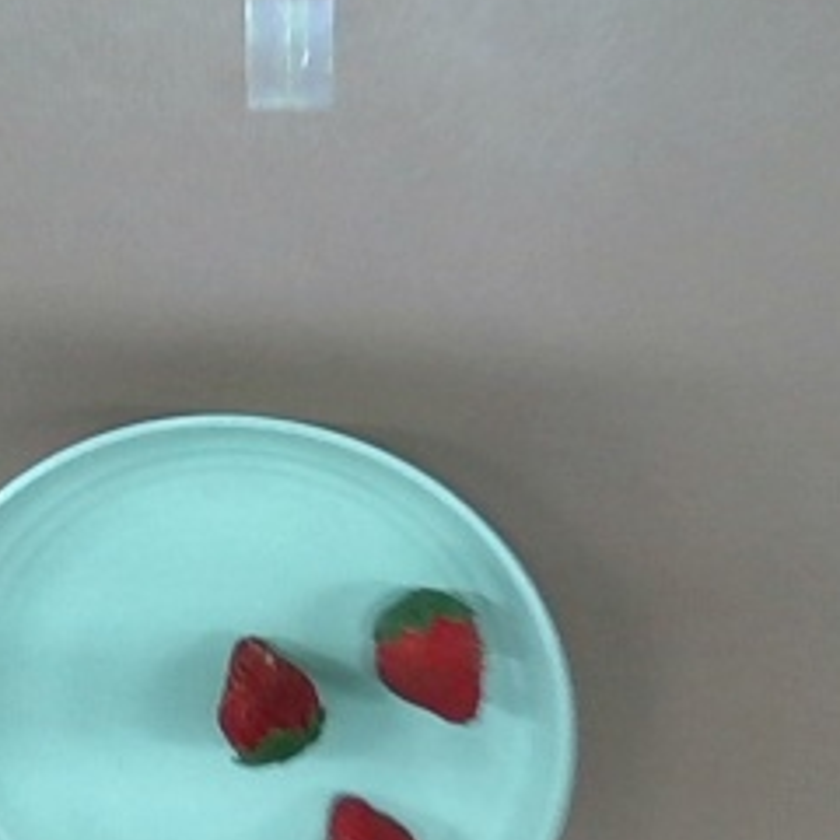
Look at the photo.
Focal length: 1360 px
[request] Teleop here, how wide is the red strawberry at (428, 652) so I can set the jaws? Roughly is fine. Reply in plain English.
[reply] The true width of the red strawberry at (428, 652) is 3 centimetres.
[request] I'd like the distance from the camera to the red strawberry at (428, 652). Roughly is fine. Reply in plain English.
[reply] The red strawberry at (428, 652) lies at roughly 38 centimetres from the camera.
